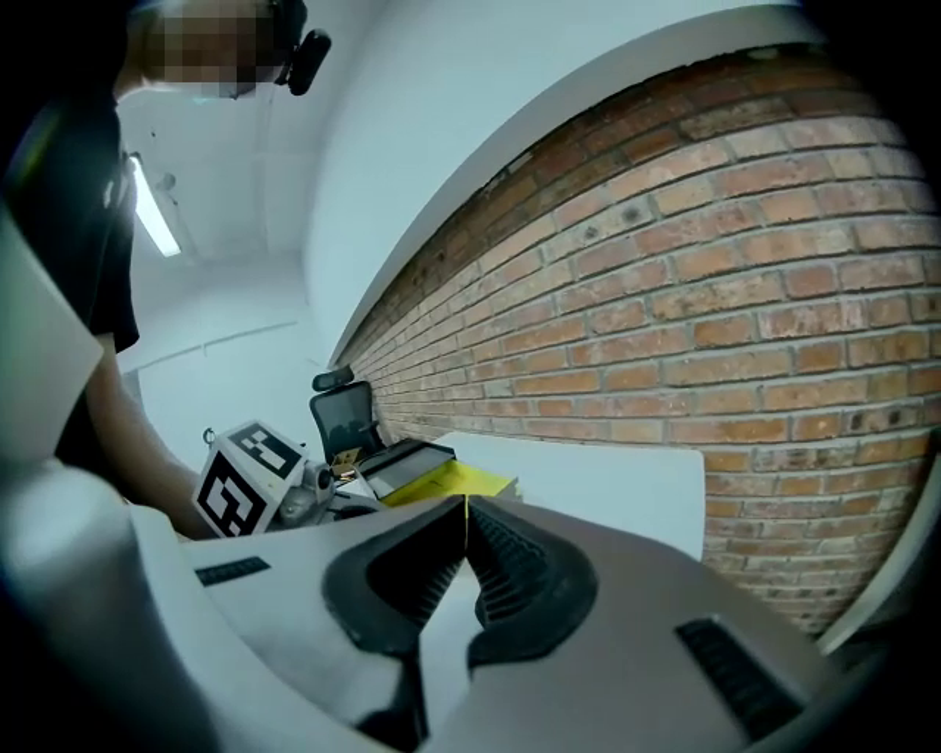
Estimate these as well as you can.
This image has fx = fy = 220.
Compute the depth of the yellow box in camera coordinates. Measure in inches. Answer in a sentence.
The distance between the lens and the yellow box is 19.8 inches.
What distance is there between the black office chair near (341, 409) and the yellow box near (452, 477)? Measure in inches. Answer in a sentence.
The segment joining the black office chair near (341, 409) and the yellow box near (452, 477) has a length of 53.0 inches.
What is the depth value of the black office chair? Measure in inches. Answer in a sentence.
The black office chair has a depth from the camera of 58.9 inches.
